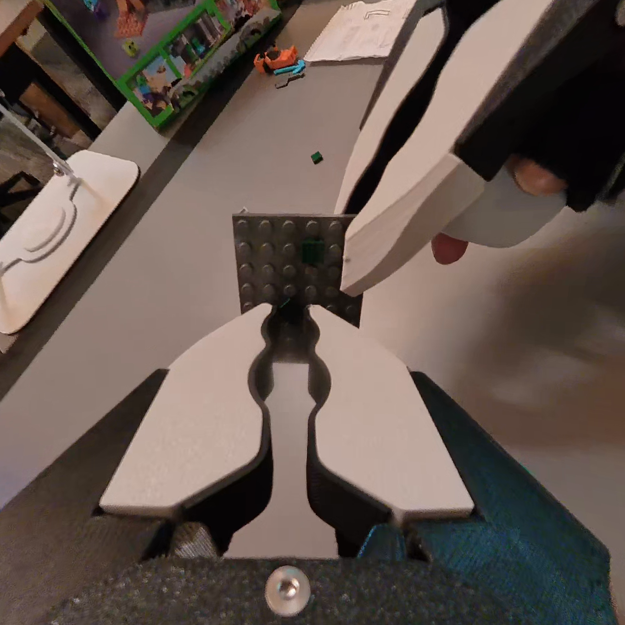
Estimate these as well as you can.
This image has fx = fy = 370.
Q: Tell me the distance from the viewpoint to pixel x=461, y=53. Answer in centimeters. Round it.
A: It's about 11 centimeters away.
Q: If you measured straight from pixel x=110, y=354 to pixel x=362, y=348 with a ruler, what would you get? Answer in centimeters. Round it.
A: I'd say 26 centimeters.
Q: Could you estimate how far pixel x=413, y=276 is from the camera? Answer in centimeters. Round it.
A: About 23 centimeters.
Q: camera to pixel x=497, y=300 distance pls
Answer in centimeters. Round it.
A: Pixel x=497, y=300 sits about 21 centimeters away.
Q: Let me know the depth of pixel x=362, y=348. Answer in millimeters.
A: Approximately 103 millimeters.
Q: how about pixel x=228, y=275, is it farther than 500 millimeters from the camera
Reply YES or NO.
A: NO
